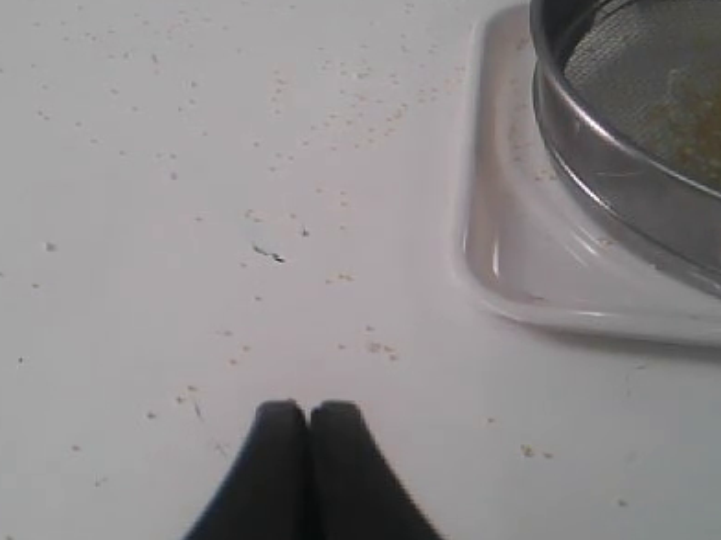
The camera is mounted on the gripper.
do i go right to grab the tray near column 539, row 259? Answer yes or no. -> yes
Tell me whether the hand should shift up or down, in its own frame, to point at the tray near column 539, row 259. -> down
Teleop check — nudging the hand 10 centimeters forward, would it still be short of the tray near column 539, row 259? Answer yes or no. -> yes
